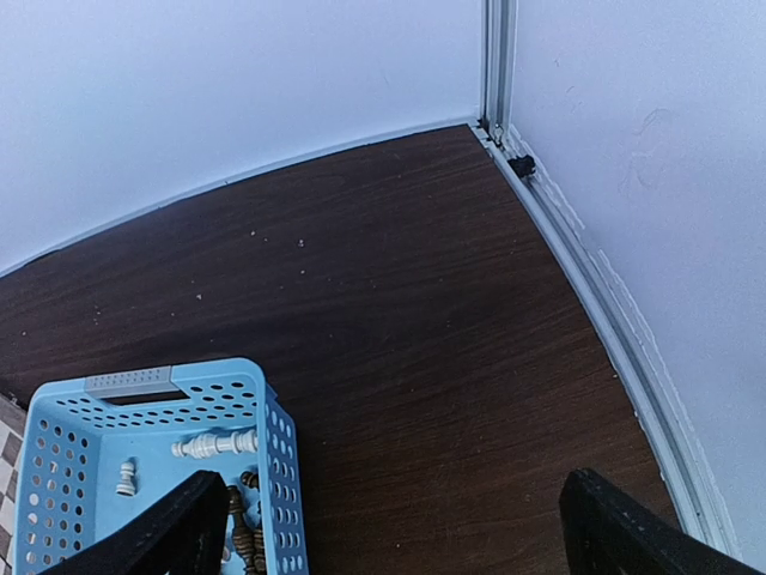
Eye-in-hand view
The blue basket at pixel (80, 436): still ahead of the fingertips after they advance 30cm in the direction they face? Answer yes or no. Answer: no
Determine the left-right offset of the blue basket from the fingertips. Roughly is fine. Answer: Looks like 27cm to the left.
